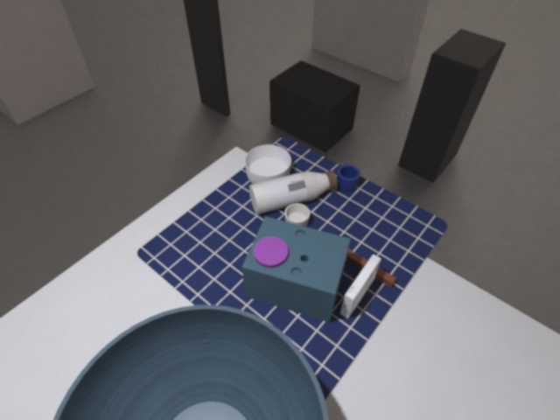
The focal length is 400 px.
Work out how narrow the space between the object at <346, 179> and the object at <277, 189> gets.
7 mm

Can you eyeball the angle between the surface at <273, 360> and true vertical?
25°

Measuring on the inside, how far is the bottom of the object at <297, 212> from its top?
17 mm

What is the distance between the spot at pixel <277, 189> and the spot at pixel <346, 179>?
115 mm

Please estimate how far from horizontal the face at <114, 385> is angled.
65°

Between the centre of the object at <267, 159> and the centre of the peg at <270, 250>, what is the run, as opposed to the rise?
219 mm

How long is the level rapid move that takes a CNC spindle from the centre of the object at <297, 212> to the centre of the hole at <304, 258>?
117 mm

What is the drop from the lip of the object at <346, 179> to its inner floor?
26 mm

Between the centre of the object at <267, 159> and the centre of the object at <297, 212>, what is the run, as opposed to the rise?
118 mm

